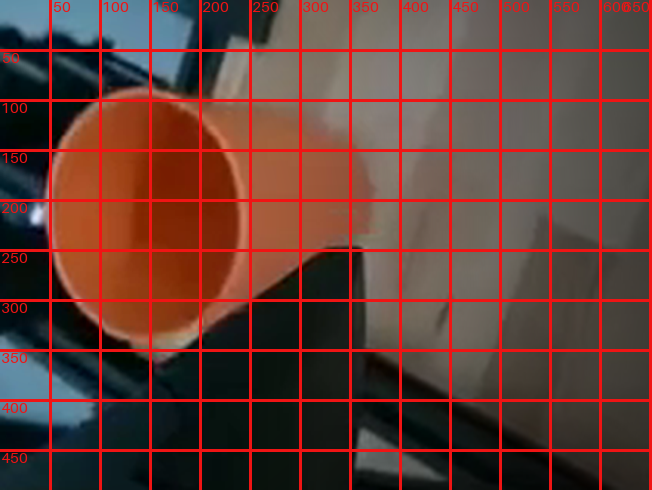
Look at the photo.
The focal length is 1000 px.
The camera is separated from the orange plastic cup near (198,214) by 404 mm.
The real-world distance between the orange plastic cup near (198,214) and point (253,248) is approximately 84 mm.
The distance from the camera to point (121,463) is 65 mm.
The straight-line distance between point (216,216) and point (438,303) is 96 mm.
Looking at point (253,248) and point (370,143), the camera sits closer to point (253,248).
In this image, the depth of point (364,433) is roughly 392 mm.
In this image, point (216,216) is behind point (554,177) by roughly 54 mm.
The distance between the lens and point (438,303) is 386 mm.
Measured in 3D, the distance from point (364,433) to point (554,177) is 121 mm.
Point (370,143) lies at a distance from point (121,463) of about 336 mm.
